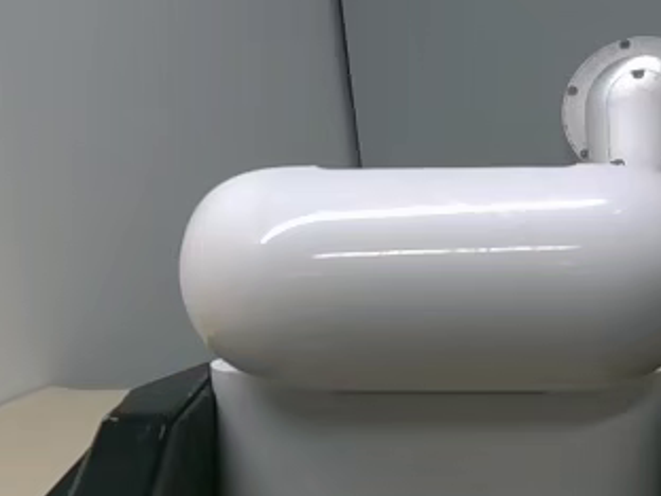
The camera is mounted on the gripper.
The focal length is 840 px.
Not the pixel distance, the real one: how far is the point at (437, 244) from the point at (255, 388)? 2.6 cm.
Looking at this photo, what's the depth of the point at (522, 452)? 8.5 cm.
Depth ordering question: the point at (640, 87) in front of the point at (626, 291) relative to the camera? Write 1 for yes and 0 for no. 0
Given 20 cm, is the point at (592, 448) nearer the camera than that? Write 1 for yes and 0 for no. 1
